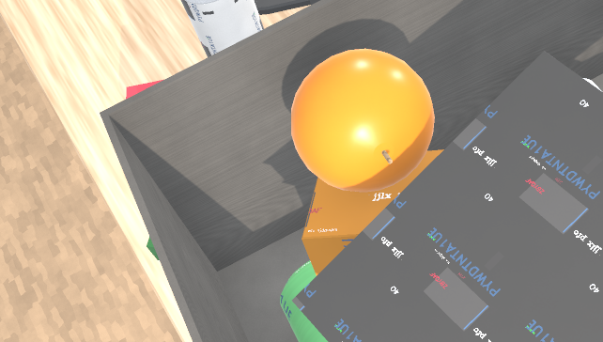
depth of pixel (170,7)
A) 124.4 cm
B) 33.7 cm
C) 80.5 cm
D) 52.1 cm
C)
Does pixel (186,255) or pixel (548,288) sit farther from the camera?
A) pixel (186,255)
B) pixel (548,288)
A)
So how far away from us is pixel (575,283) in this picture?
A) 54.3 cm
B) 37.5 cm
B)
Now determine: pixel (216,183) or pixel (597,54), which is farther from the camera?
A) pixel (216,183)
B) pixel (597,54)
B)
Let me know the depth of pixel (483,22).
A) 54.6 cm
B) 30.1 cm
A)
